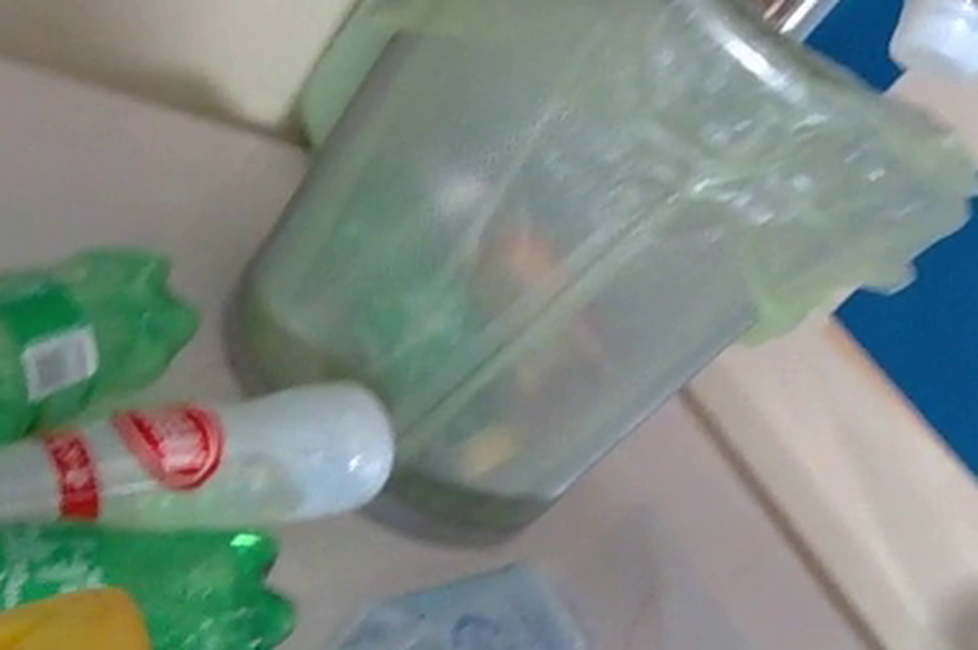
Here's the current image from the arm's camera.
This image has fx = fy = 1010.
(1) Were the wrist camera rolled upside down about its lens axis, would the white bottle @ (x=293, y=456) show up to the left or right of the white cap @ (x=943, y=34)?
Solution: right
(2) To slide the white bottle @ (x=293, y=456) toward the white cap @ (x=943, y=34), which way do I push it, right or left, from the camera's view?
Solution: right
